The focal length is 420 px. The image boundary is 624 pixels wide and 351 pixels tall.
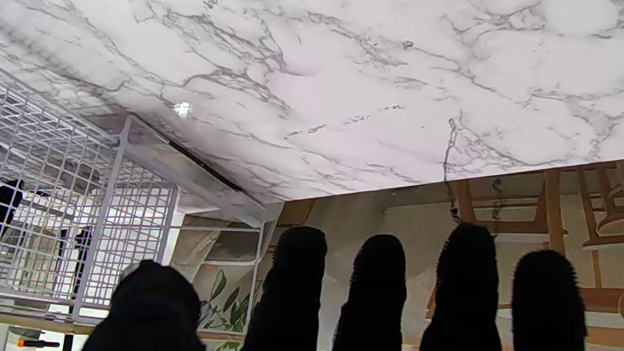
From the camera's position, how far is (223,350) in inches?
31.79

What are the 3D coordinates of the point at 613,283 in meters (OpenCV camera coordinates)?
(0.379, 0.134, 0.487)

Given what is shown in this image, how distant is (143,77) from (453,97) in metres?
0.220

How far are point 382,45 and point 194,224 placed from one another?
914 mm

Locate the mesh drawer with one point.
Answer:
(13,157)

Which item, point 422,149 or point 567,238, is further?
point 567,238

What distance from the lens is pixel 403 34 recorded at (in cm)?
23.7

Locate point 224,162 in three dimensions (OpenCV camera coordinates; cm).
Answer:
(-9.1, -1.2, 45.8)

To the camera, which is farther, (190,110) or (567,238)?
(567,238)

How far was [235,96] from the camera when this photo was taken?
328 millimetres

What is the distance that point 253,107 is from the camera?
13.31 inches

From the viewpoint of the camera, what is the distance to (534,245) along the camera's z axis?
1.879 feet

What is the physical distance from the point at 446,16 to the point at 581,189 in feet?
1.655

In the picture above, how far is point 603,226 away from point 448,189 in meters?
0.247

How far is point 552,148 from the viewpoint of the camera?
0.326 metres

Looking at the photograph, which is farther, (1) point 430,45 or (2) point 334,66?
(2) point 334,66

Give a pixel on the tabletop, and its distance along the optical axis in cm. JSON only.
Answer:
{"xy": [397, 41], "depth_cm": 24.3}

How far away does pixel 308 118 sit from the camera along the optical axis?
34.1cm

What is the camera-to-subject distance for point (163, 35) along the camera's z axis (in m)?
0.272
